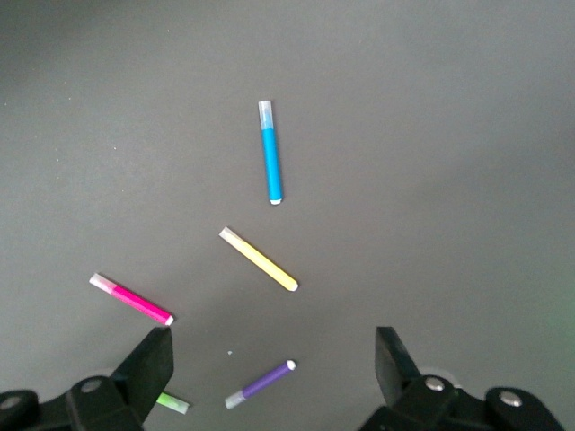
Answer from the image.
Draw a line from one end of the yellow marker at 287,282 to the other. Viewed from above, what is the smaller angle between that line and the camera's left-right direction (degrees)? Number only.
40

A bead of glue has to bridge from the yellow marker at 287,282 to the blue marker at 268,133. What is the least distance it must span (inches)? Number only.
2.6

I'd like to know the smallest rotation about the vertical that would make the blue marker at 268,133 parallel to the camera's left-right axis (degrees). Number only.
84

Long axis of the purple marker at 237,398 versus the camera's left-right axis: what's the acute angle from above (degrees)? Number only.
39

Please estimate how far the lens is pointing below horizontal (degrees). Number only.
75

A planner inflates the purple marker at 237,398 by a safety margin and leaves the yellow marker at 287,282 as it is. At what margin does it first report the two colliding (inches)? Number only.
4.8

